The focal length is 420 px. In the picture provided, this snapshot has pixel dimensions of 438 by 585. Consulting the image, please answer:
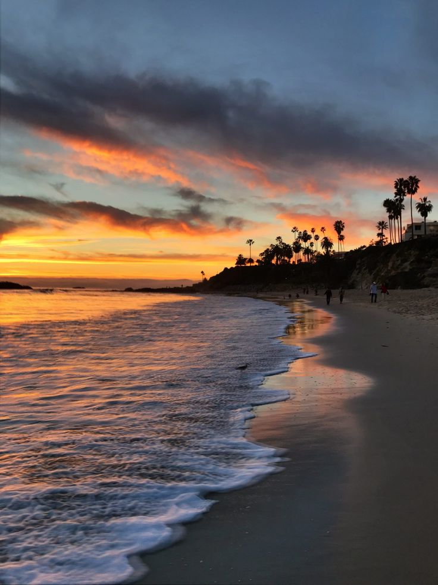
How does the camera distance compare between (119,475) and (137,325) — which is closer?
(119,475)

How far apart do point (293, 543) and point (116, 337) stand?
15.5m

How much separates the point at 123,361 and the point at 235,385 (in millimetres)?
4325

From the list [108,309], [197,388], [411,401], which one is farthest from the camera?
[108,309]

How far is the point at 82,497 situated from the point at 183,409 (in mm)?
2985

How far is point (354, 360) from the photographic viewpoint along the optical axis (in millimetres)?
10898

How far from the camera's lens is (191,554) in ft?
9.68

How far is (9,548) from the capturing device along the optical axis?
121 inches

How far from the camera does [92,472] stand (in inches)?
173

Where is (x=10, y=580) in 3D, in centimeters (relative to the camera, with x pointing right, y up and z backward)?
(-137, -189, -276)

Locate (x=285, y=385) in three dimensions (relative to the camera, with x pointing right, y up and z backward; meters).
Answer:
(1.32, -1.86, -8.35)

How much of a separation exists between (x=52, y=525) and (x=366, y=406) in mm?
4840

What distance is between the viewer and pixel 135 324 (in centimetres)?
2481

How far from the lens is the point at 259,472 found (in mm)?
4273

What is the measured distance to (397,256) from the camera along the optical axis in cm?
7994

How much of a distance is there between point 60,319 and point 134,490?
26943 millimetres

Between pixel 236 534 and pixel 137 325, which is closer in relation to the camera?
pixel 236 534

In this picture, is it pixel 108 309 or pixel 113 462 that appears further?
pixel 108 309

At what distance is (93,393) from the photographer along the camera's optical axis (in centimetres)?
791

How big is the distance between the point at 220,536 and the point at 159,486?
1086mm

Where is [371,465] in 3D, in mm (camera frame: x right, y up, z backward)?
(1558, -1774, -4309)

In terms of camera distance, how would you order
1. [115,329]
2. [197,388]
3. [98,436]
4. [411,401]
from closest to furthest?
[98,436] → [411,401] → [197,388] → [115,329]

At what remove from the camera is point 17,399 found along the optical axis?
7.54m
